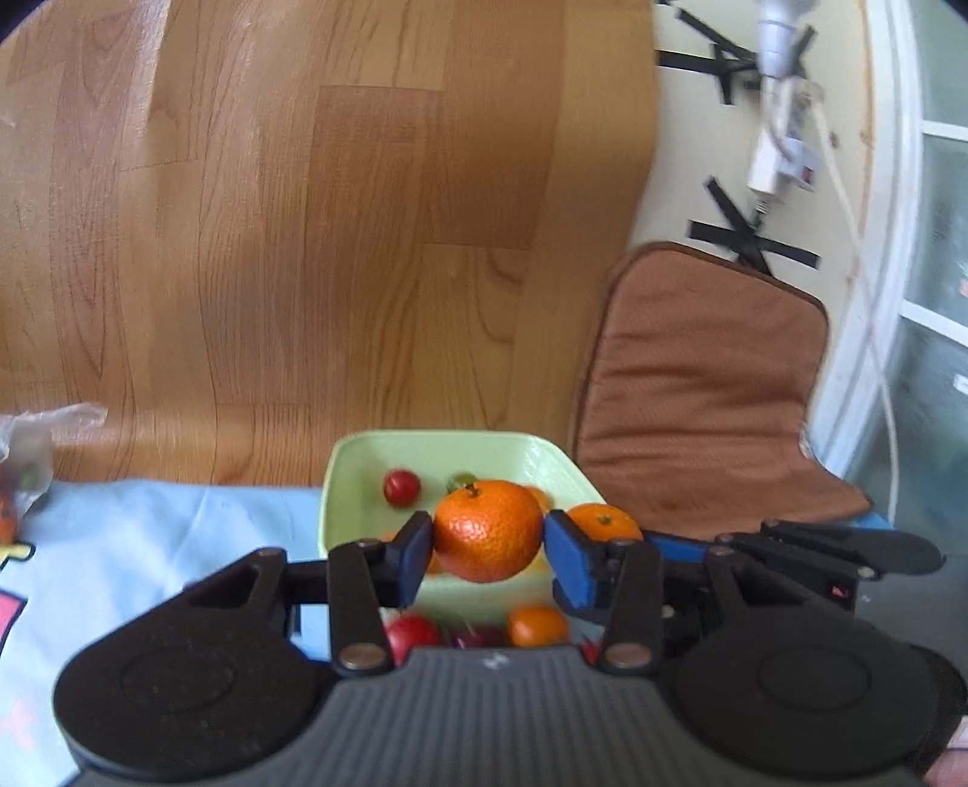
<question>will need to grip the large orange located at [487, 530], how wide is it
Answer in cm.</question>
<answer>3.7 centimeters</answer>
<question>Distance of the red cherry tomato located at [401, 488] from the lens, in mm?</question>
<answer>318 millimeters</answer>
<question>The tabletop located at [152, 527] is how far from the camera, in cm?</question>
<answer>24.2 centimeters</answer>
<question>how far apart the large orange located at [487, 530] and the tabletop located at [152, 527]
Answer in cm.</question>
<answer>26.4 centimeters</answer>
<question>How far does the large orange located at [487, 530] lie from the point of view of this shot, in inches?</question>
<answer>5.5 inches</answer>
